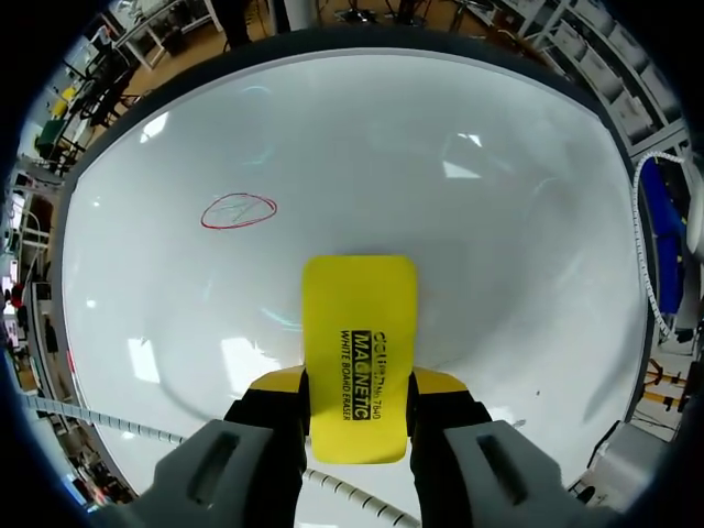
What's the depth of the eraser located at [361, 351] in this frame? 3.4 inches
Say the depth of pixel [328, 433]. 3.3 inches
How far off is pixel [473, 315] from whoever took this picture? 4.8 inches
How far from the camera would you say pixel [444, 106] is? 5.2 inches
